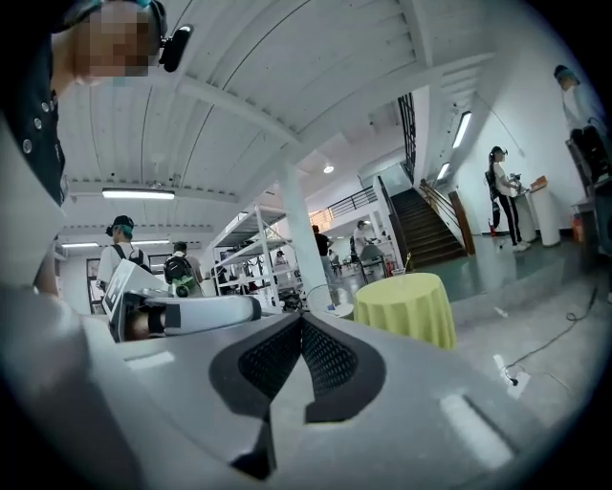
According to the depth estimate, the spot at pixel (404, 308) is 2.0 feet from the camera.
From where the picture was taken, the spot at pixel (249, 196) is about 8.9 feet away.
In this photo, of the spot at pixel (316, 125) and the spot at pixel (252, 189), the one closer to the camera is the spot at pixel (316, 125).
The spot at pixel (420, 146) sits 8.0 feet from the camera.
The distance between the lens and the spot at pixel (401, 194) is 18.3 feet.
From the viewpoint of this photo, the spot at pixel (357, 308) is 3.0 feet away.
